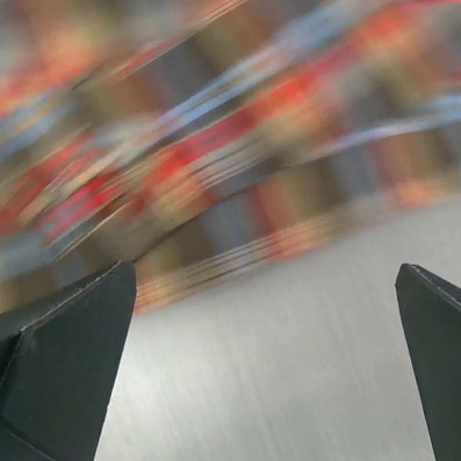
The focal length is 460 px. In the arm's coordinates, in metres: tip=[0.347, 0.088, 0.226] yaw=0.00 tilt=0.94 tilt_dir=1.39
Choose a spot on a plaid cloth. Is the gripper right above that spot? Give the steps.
Plaid cloth: at (324, 93)
Going straight down, the gripper lands at: (202, 256)
Offset right in the picture ≈ 0.093 m
Offset up in the picture ≈ 0.130 m
Picture right, in the arm's axes = (cos(yaw), sin(yaw)) = (cos(0.00), sin(0.00)) = (1.000, 0.000)
Picture up, in the arm's axes = (-sin(yaw), cos(yaw)) = (0.000, 1.000)
Move = offset right * picture right + offset up * picture up = 0.093 * (1.000, 0.000) + 0.130 * (0.000, 1.000) = (0.093, 0.130) m
Target = tip + move = (0.347, 0.088) + (0.093, 0.130) = (0.440, 0.218) m
Distance to move = sqrt(0.093^2 + 0.130^2) = 0.160 m
Lined up (within 0.02 m)? 0.160 >= 0.02, so no
